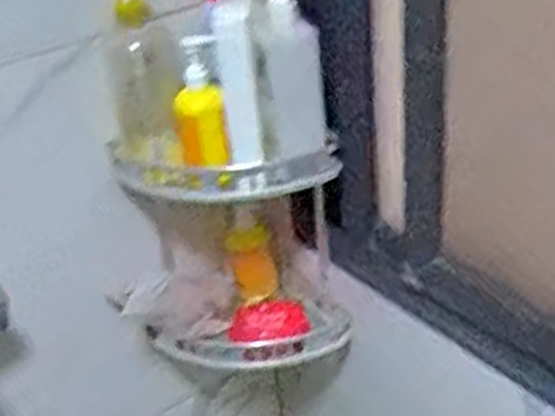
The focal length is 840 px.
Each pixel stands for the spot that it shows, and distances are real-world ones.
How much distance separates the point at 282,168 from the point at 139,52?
21.5 cm

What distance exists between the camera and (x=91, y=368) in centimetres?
121.0

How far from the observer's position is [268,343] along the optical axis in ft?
3.622

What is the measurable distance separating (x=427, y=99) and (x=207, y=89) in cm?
26.2

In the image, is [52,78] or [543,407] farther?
[52,78]

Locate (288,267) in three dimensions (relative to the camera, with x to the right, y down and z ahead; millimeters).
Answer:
(16, 88, 1240)

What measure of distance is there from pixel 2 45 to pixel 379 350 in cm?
92.4

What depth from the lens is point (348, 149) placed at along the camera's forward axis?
1.038 metres

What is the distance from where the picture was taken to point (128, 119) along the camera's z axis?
1.044 metres

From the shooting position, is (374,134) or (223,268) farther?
(223,268)

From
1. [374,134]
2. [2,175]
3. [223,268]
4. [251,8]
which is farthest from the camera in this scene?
[223,268]

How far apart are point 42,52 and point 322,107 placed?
342 millimetres

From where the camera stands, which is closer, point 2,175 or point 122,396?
point 2,175

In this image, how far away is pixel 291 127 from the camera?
1.011 meters

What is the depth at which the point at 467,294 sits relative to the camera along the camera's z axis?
0.955 metres

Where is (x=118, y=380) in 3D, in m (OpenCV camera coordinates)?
(-0.242, 0.261, 1.250)

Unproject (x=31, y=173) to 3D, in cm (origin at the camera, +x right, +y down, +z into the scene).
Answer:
(-34.7, -4.9, 116.7)

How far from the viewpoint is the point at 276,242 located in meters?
1.235

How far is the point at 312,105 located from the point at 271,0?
0.139 metres

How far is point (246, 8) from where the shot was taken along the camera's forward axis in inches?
36.15

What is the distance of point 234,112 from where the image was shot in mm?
1005

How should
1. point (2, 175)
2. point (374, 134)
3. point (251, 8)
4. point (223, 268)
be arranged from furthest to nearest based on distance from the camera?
point (223, 268) → point (2, 175) → point (374, 134) → point (251, 8)

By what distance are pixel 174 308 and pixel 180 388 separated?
203 mm
